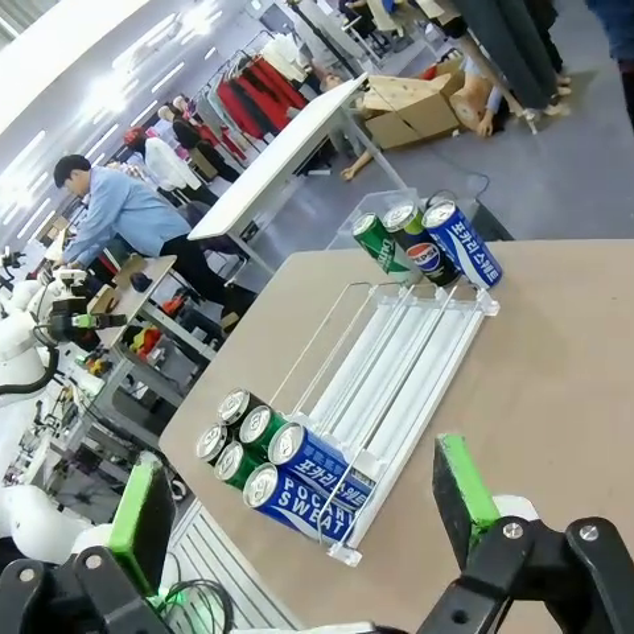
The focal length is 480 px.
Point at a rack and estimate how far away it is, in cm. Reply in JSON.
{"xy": [391, 344], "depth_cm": 71.1}
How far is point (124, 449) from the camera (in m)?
2.782
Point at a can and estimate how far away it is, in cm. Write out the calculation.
Location: (453, 231)
Edges: (433, 206), (493, 285)
Size in the image = √((493 - 433)² + (285 - 206)²) = 99 px
Actual size ≈ 13.5 cm
Distance from the camera = focal length · actual size / size in the image = 480 · 13.5 / 99 = 65.5 cm
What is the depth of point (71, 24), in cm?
330.4
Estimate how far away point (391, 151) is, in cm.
374.0
